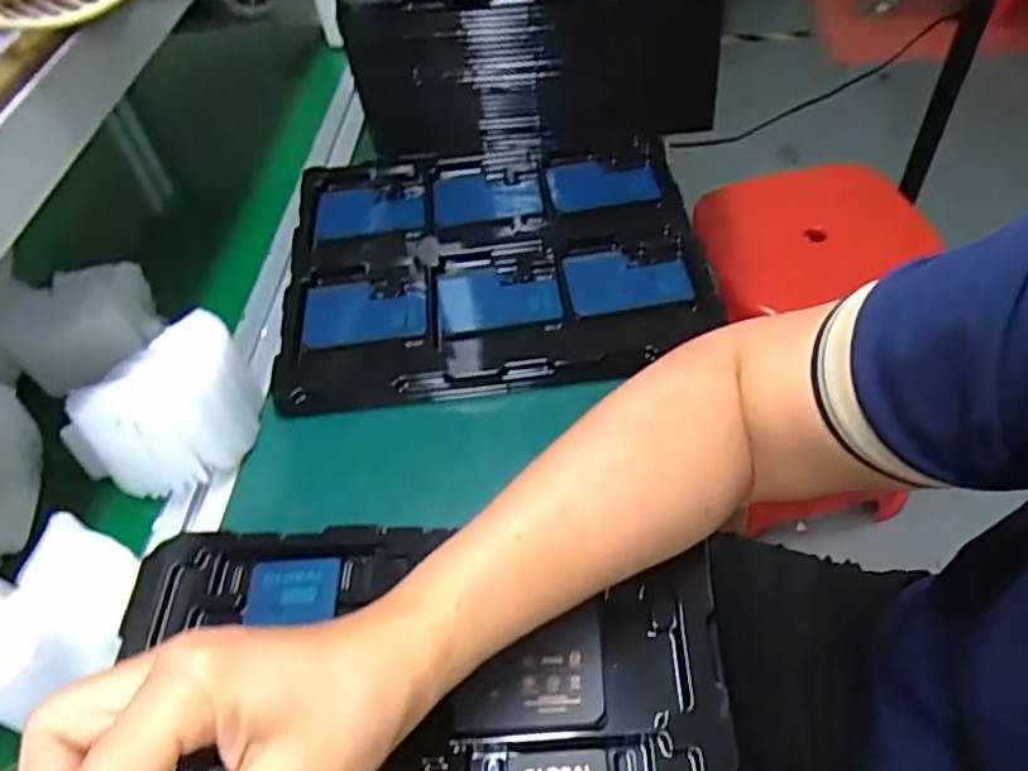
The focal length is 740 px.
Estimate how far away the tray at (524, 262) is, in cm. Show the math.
Opposite edges: (282, 316), (709, 267)
Real size ≈ 34.4 cm
Apparent size = √((709 − 282)² + (316 − 267)²) = 430 px
Depth = focal length × real size / apparent size = 740 × 34.4 / 430 = 59.2 cm
